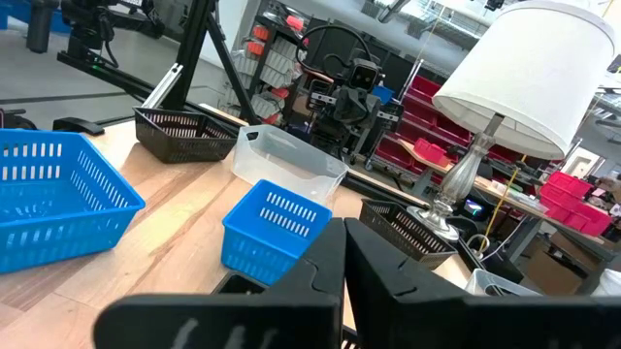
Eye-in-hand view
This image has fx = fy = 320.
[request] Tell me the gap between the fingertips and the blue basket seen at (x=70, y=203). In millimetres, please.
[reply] 343 millimeters
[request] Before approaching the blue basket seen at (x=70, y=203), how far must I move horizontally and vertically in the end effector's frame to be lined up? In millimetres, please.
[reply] 265 millimeters to the left, 86 millimeters down
